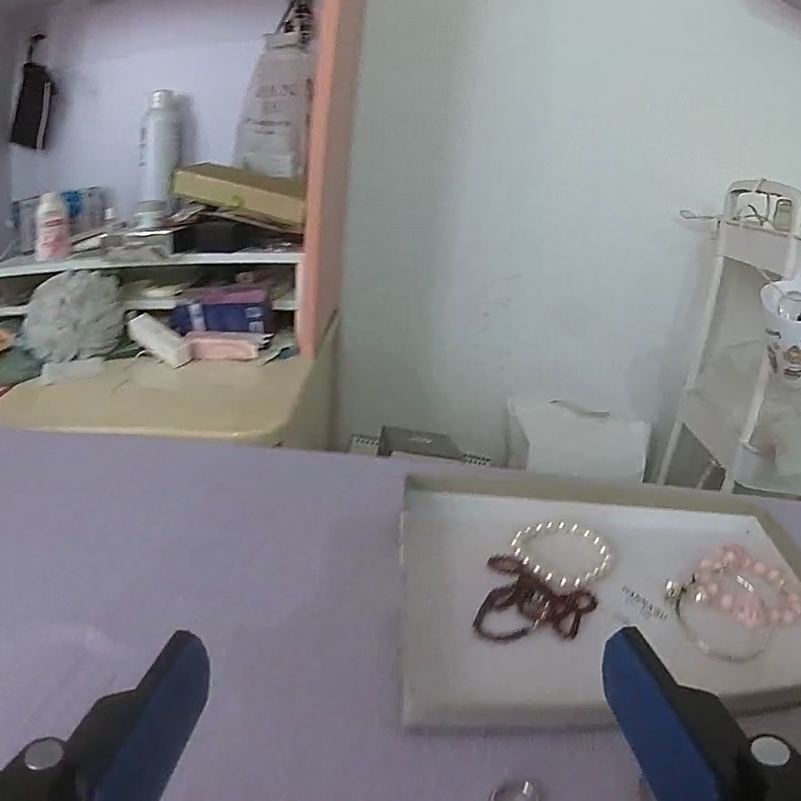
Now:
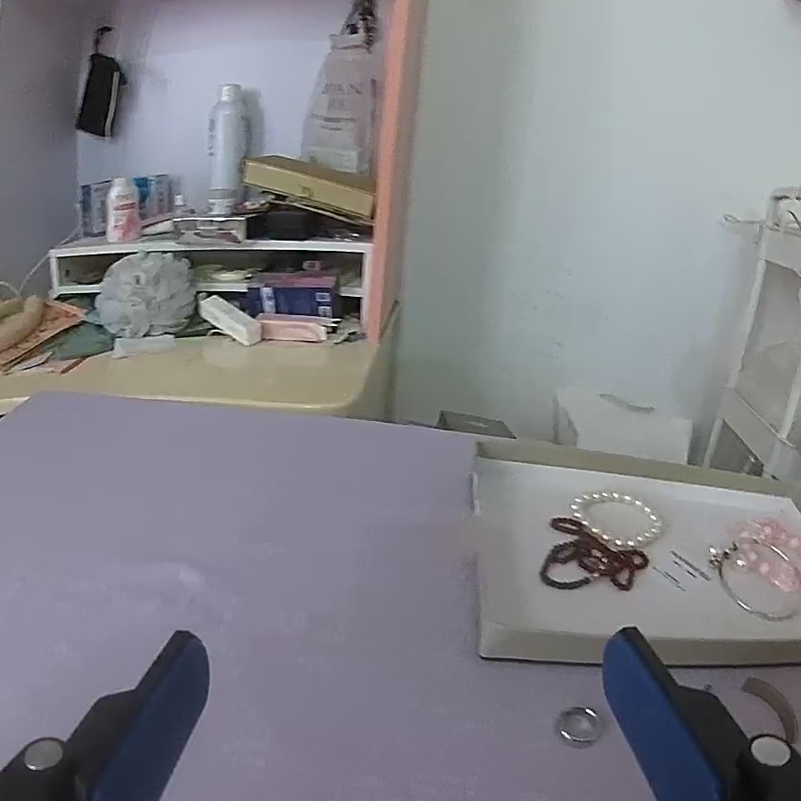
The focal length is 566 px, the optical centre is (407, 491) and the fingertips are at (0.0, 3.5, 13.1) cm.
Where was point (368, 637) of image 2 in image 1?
[280, 710]
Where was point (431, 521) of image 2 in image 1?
[355, 567]
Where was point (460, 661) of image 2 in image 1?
[382, 735]
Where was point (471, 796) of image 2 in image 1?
out of view
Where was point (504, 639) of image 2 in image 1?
[427, 713]
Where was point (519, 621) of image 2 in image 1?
[447, 685]
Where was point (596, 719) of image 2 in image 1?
[534, 794]
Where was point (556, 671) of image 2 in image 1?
[489, 742]
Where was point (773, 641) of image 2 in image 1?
[735, 693]
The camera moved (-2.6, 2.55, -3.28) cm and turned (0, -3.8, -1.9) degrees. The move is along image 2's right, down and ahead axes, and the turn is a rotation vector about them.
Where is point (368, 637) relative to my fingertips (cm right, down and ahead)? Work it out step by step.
Same point in image 1: (280, 710)
Lens distortion: too large to triangulate
Depth by eye ≈ 28.5 cm
Right of the camera ≈ -2.0 cm
Down from the camera ≈ 7.5 cm
Offset = (right, down, depth) - fingertips = (-2.0, 7.5, 28.5) - (0.0, 3.5, 13.1) = (-2.0, 4.0, 15.4) cm
Is that point where the fingertips would close? no
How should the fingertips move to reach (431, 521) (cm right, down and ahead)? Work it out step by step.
Same point in image 1: (355, 567)
Lens distortion: small
With the camera's turn undone = (355, 567) rotated by (0, 3.8, 1.9) degrees = (390, 566)
Parallax in y = 566 - 521 = 45 px
Pixels from centre = 566 - 491 = 75 px
Depth = (focal length × move down - pixels from centre × move ahead) / parallax = (566 × 2.55 - 75 × (-3.28)) / 45 = (1443.3 - (-246)) / 45 = 1689.3 / 45 = 37.5 cm
Right of the camera = (x - centre x) × depth / focal length = (431 - 407) × 37.5 / 566 = 1.6 cm
Down from the camera = (y - centre y) × depth / focal length = (521 - 491) × 37.5 / 566 = 2.0 cm
Offset = (right, down, depth) - fingertips = (1.6, 2.0, 37.5) - (0.0, 3.5, 13.1) = (1.6, -1.5, 24.4) cm
Is that point where the fingertips would close? no
